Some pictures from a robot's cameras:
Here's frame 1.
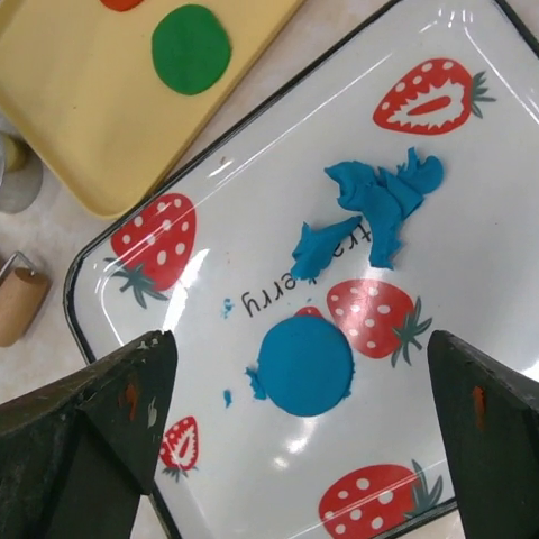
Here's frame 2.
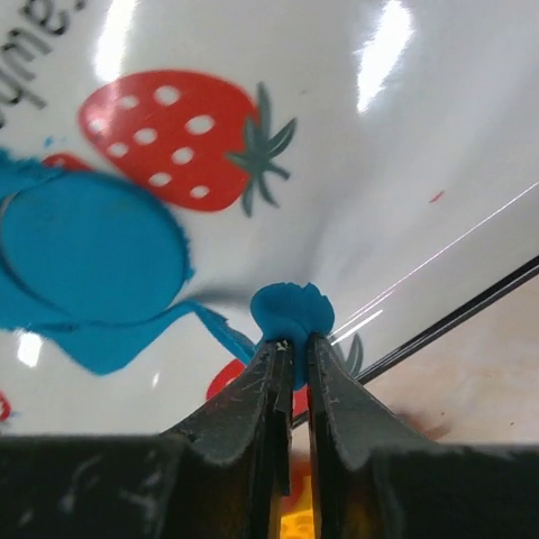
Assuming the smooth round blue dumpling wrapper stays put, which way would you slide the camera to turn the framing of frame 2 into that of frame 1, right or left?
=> Left
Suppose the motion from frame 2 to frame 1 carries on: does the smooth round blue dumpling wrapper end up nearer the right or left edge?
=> Right
